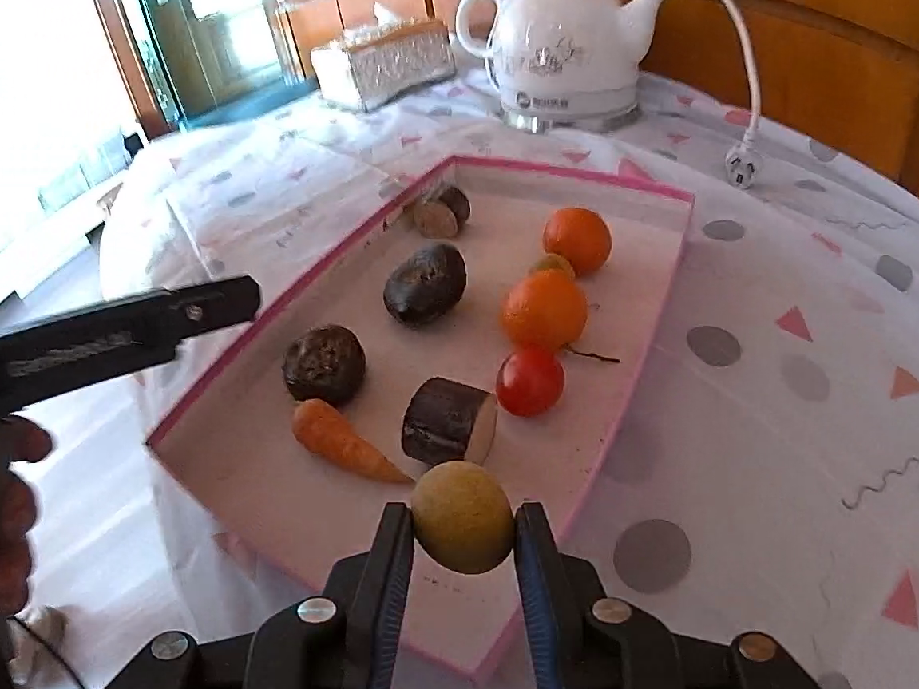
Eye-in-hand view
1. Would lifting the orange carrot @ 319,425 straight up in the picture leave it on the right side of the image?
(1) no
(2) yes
1
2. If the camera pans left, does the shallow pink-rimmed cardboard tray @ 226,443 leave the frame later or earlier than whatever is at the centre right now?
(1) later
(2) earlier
1
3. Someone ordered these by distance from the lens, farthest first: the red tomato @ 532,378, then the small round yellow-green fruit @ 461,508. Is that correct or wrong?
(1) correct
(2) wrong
1
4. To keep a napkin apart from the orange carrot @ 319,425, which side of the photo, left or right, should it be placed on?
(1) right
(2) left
1
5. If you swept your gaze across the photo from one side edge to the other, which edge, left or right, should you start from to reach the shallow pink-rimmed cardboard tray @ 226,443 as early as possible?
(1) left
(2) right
1
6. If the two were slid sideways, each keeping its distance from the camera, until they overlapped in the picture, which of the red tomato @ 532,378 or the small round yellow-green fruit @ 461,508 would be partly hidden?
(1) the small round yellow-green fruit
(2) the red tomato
2
